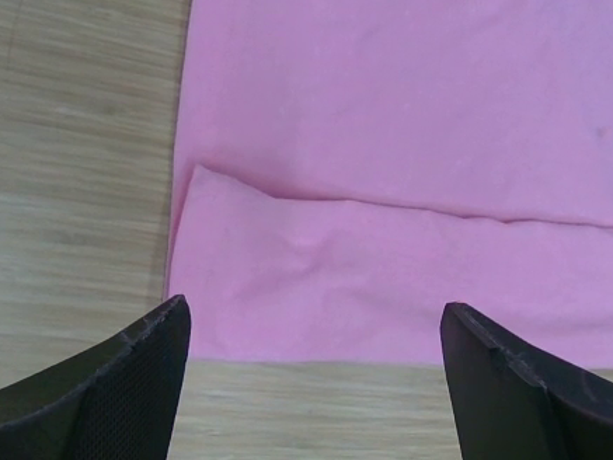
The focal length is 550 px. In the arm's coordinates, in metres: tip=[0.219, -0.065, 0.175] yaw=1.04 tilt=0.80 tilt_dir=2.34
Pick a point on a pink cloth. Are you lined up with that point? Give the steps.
Pink cloth: at (504, 108)
Going straight down, the gripper lands at: (246, 242)
Error right in the picture: about 0.157 m
Error up in the picture: about 0.077 m
Picture right, in the arm's axes = (cos(yaw), sin(yaw)) = (cos(1.04), sin(1.04)) = (0.506, 0.862)
Picture up, in the arm's axes = (-sin(yaw), cos(yaw)) = (-0.862, 0.506)
Move = error right * picture right + error up * picture up = 0.157 * (0.506, 0.862) + 0.077 * (-0.862, 0.506) = (0.013, 0.174) m
New position = tip + move = (0.219, -0.065) + (0.013, 0.174) = (0.232, 0.109) m
Length of the move = sqrt(0.013^2 + 0.174^2) = 0.174 m
Lined up (within 0.02 m)? 0.174 >= 0.02, so no
